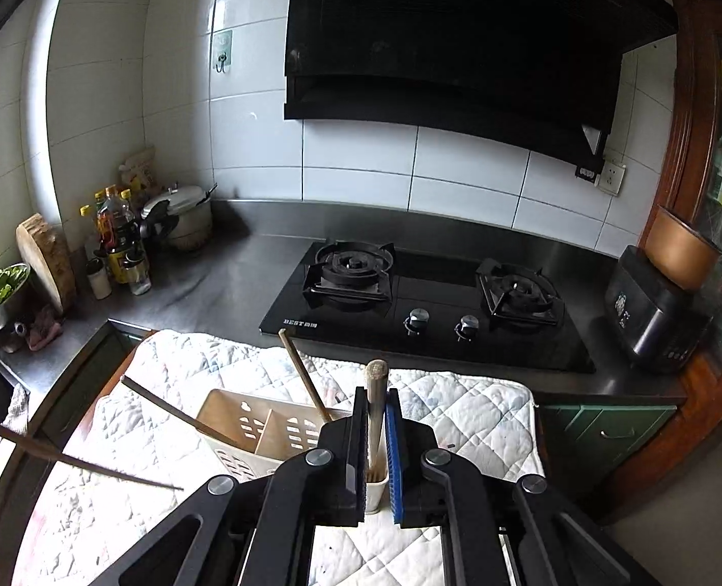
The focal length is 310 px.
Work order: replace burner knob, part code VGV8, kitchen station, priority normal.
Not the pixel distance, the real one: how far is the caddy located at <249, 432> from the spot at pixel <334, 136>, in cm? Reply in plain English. I get 80.4 centimetres.
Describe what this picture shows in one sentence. A black two-jawed gripper holds a wooden stick over a perforated utensil holder on a white quilted cloth, in a kitchen with a gas stove, bottles and a pot on the counter.
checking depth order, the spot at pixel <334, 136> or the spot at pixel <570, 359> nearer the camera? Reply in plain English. The spot at pixel <570, 359> is closest.
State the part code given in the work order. The part code in the work order is VGV8.
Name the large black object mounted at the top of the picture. A range hood
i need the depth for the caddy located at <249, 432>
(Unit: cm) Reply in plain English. Roughly 32.7 centimetres from the viewpoint.
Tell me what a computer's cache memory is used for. Fast access to frequently used data
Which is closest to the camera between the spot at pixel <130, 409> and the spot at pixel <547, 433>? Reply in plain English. The spot at pixel <130, 409> is closer to the camera.
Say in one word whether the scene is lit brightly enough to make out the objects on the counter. Yes
